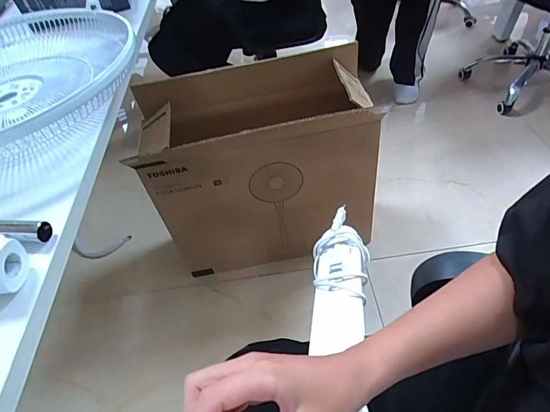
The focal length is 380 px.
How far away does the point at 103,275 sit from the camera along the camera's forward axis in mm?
1254

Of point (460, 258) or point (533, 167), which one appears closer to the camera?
point (460, 258)

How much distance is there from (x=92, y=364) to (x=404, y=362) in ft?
3.373

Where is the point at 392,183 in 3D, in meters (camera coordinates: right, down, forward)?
(0.423, -0.080, 1.377)

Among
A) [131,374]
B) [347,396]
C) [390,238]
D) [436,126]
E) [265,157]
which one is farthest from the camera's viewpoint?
[436,126]

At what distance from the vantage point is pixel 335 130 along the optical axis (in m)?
0.891

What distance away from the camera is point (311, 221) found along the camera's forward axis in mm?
1118

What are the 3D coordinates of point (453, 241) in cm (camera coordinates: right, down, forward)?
(57.0, 11.4, 122.3)

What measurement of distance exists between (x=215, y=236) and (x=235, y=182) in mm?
206

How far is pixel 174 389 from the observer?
1.016 m

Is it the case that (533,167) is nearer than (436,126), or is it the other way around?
(533,167)

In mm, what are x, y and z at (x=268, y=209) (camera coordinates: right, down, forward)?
(-17, 9, 1061)

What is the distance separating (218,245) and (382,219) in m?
0.552

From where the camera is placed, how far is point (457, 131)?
1.501 meters

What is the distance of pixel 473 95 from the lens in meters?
1.534

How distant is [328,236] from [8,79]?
59.1 centimetres

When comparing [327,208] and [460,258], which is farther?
[327,208]

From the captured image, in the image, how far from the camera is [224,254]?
114.6 centimetres

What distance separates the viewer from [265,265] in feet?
4.005

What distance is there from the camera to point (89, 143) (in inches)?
20.91

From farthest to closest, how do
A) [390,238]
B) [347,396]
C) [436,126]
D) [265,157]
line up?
1. [436,126]
2. [390,238]
3. [265,157]
4. [347,396]

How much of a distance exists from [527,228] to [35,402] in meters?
1.175

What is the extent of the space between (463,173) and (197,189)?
0.977 m
